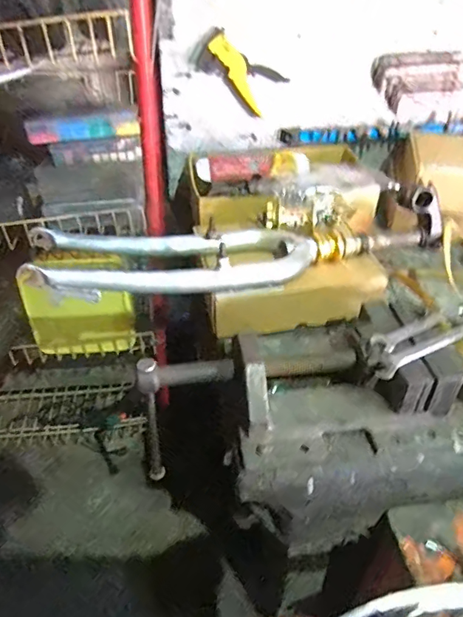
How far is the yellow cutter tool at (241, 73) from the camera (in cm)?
88.5
